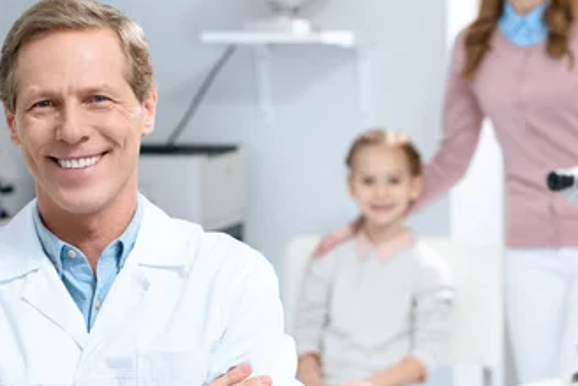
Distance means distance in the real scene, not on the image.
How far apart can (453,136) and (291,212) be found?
722mm

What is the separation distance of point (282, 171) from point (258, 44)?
1.07 ft

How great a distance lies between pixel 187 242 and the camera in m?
1.71

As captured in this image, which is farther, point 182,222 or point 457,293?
point 457,293

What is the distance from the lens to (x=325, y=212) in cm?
412

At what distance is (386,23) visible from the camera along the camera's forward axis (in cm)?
401

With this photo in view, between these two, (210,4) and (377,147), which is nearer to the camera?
(377,147)

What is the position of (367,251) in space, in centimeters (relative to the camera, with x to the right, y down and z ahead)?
(17, 13, 360)

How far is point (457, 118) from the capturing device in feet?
11.6

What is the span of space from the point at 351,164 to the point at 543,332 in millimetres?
557

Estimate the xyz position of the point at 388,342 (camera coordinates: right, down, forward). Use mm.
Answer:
(216, 326, 3547)

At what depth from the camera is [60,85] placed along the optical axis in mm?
1585

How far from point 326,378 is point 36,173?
202 cm

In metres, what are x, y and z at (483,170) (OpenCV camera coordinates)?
(0.51, -0.06, 4.28)

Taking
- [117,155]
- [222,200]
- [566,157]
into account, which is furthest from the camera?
[222,200]

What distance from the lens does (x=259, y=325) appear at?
1.68m

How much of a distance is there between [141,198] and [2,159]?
2.02 m

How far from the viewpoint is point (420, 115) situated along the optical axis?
4001mm

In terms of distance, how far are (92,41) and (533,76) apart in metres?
1.85

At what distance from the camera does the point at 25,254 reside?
5.46ft

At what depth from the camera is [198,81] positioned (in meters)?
4.18

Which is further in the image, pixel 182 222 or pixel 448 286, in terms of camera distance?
pixel 448 286

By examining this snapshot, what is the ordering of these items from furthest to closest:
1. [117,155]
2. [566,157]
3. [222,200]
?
[222,200] → [566,157] → [117,155]
